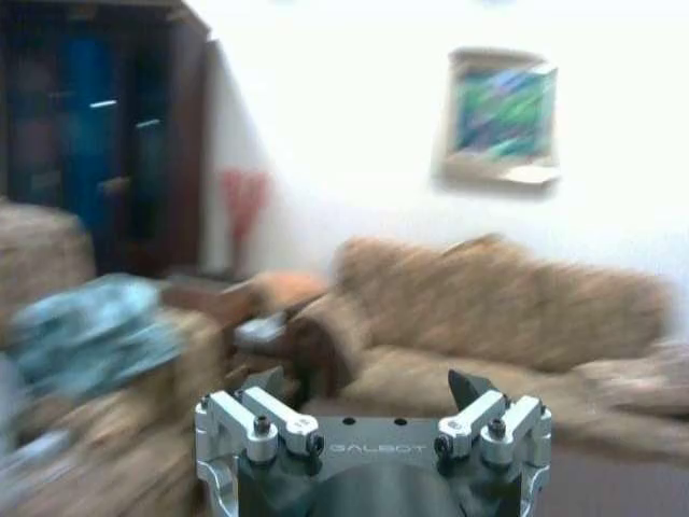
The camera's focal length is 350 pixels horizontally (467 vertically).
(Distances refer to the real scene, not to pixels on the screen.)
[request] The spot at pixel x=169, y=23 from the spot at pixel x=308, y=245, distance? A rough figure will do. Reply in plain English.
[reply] The vector from the spot at pixel x=169, y=23 to the spot at pixel x=308, y=245 has a length of 1.5 metres.
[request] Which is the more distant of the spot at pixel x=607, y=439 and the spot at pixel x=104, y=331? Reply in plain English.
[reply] Of the spot at pixel x=607, y=439 and the spot at pixel x=104, y=331, the more distant from the viewpoint is the spot at pixel x=607, y=439.
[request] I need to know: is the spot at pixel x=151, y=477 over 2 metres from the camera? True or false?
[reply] False
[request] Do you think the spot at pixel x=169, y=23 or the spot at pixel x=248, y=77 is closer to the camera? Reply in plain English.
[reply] Measured from the camera, the closer of the spot at pixel x=169, y=23 and the spot at pixel x=248, y=77 is the spot at pixel x=169, y=23.
